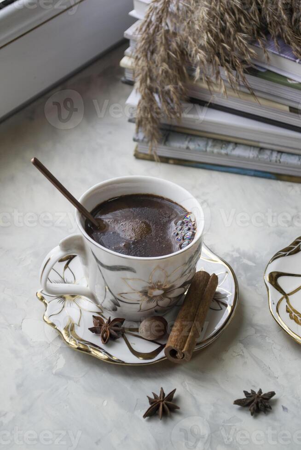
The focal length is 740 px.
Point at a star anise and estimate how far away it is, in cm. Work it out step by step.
Location: (256, 401)
Edges: (233, 402), (274, 395)
Apparent span = sqrt((274 - 233)^2 + (402 - 395)^2) = 42 px
Real span ≈ 2.9 cm
Depth = focal length * real span / apparent span = 740 * 2.9 / 42 = 51.1 cm
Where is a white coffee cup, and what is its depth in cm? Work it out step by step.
Location: (125, 271)
Edges: (58, 295), (201, 209)
Apparent span = sqrt((201 - 58)^2 + (295 - 209)^2) = 167 px
Real span ≈ 11.7 cm
Depth = focal length * real span / apparent span = 740 * 11.7 / 167 = 51.8 cm
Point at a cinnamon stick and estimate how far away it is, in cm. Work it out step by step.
Location: (191, 317)
Edges: (173, 361), (208, 274)
Apparent span = sqrt((208 - 173)^2 + (361 - 274)^2) = 94 px
Real span ≈ 6.7 cm
Depth = focal length * real span / apparent span = 740 * 6.7 / 94 = 52.7 cm
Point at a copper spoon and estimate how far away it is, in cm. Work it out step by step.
Location: (68, 194)
Edges: (32, 159), (104, 228)
Apparent span = sqrt((104 - 32)^2 + (228 - 159)^2) = 100 px
Real span ≈ 6.9 cm
Depth = focal length * real span / apparent span = 740 * 6.9 / 100 = 51.1 cm
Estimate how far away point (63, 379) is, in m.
0.519
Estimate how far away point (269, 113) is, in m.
0.674
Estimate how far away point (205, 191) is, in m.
0.680
